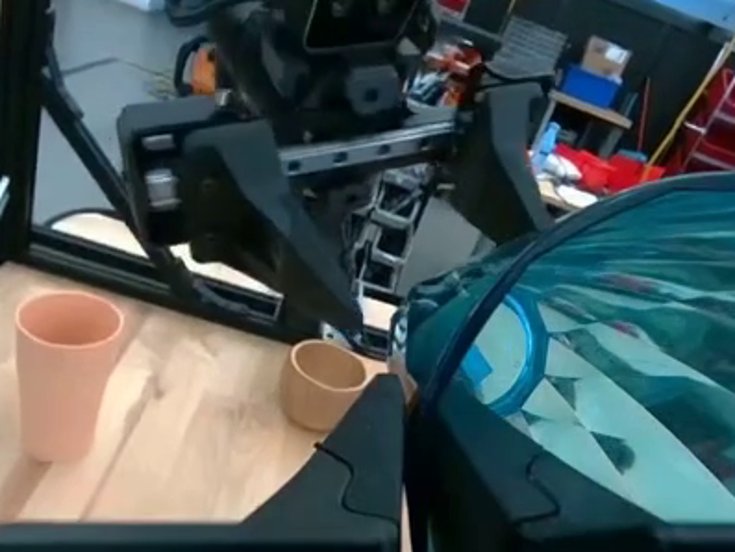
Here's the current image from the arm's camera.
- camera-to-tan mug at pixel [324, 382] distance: 65.1 centimetres
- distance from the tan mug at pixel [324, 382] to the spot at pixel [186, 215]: 45.6 centimetres
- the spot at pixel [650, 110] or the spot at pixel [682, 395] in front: The spot at pixel [682, 395]
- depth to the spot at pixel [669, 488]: 12.9 centimetres
